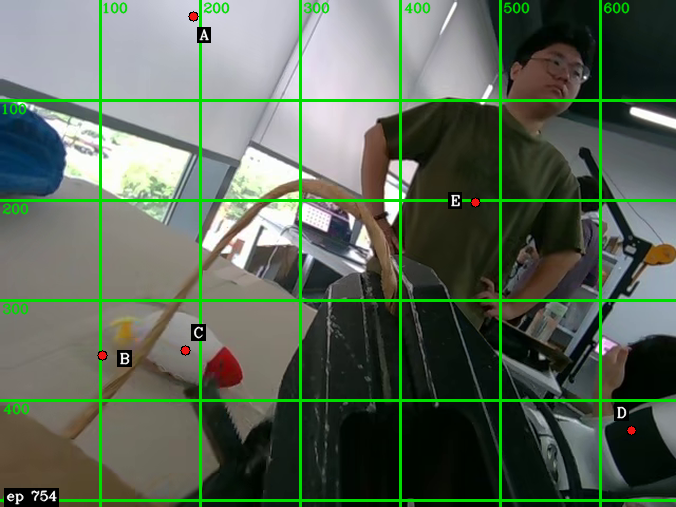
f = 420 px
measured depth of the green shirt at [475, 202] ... 110.8 centimetres.
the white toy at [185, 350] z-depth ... 37.7 centimetres.
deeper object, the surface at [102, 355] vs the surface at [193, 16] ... The surface at [193, 16].
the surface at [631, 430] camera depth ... 32.2 centimetres.
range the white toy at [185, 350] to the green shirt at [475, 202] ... 91.6 centimetres.
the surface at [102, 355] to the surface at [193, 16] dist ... 93.1 centimetres.
